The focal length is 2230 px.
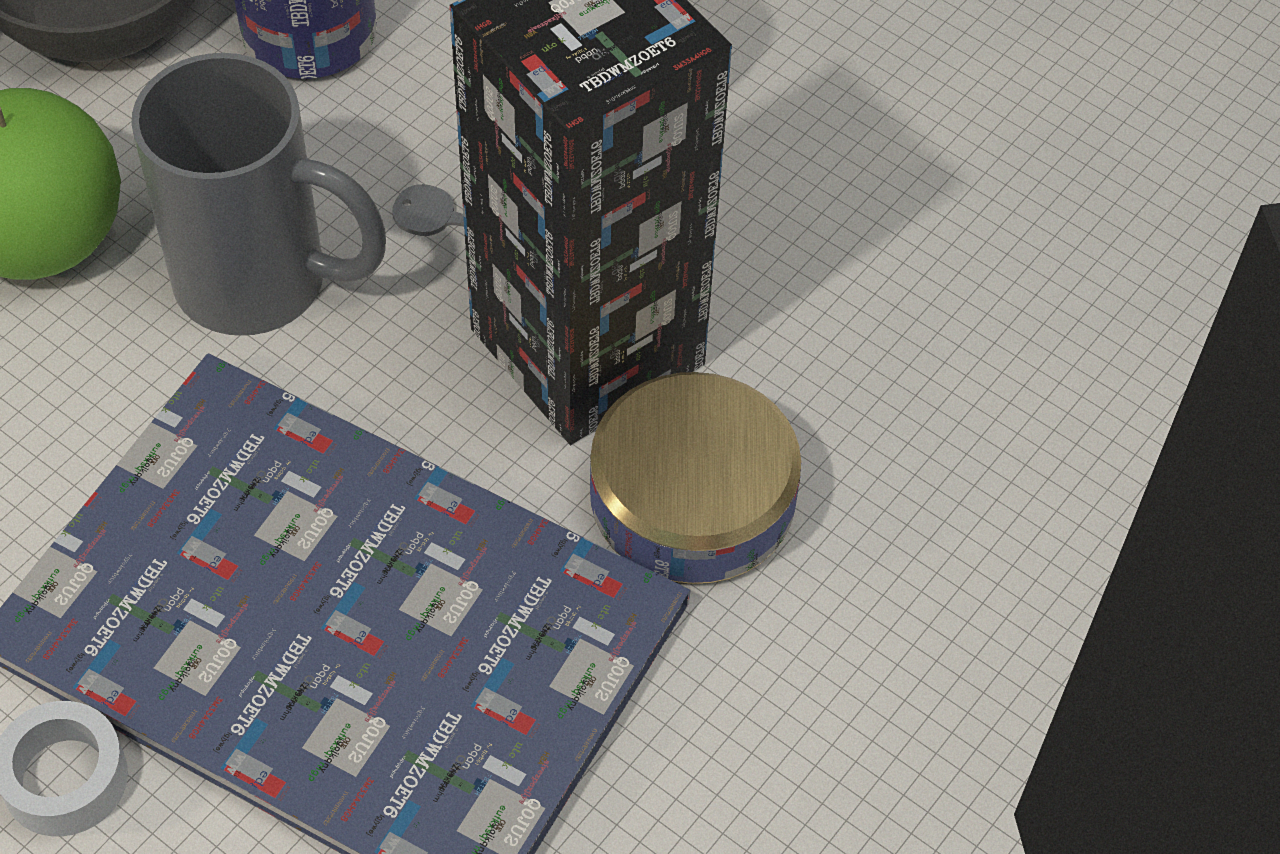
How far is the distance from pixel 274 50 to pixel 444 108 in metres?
0.082

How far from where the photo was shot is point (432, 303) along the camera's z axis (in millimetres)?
978

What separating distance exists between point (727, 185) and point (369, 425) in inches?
8.02

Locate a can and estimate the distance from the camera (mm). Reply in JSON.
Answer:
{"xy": [694, 476], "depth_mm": 890}

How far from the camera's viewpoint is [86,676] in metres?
0.861

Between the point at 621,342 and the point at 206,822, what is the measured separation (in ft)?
0.813

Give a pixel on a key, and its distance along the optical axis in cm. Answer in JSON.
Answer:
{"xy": [425, 210], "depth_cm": 100.2}

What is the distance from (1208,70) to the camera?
1064 millimetres

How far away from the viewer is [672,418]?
905 mm

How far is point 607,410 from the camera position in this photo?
3.071ft

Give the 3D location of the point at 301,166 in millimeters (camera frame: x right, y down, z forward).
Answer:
(-136, -105, 900)

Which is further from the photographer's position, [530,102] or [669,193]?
[669,193]

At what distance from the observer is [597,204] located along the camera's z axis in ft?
2.676

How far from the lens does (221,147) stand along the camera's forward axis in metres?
0.957

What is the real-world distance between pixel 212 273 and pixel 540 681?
224mm

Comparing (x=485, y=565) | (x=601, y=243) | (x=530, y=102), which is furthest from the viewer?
(x=485, y=565)

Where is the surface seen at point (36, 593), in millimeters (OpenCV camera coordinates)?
(-238, 66, 880)

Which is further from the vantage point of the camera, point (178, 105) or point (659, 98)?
point (178, 105)

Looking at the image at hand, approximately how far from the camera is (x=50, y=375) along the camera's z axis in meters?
0.952
